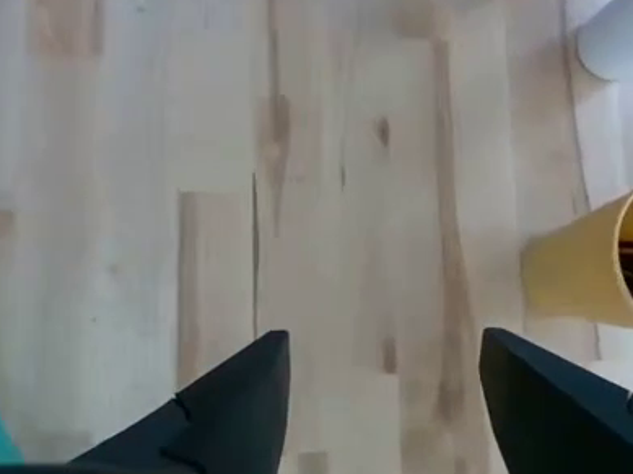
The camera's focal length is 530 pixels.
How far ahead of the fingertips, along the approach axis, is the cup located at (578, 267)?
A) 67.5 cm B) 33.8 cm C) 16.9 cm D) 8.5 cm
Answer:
C
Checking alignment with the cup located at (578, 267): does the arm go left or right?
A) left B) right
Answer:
B
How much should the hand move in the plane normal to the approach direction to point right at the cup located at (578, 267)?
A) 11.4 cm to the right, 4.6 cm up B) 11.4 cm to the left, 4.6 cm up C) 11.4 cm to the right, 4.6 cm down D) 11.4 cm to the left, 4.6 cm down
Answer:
C
